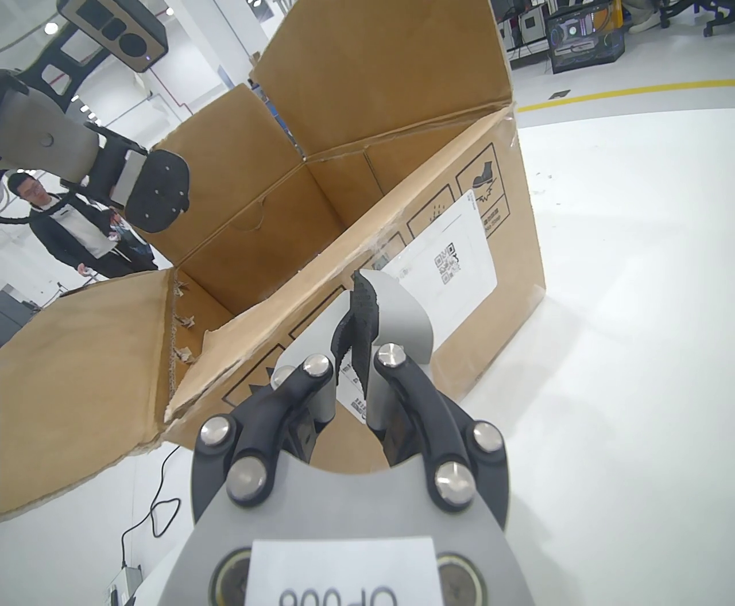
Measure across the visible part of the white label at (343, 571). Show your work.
Actual size ≈ 3.3 cm
Edge pixels: (248, 571), (437, 571)
Size in the image = 437 − 248 = 189 px
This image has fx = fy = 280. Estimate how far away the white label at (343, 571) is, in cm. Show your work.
Distance = focal length × actual size / size in the image = 280 × 3.3 / 189 = 4.9 cm
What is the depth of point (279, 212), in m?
0.374
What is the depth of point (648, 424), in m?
0.147
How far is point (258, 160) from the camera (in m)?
0.341
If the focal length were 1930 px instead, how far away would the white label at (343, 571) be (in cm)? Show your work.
Distance = focal length × actual size / size in the image = 1930 × 3.3 / 189 = 33.7 cm
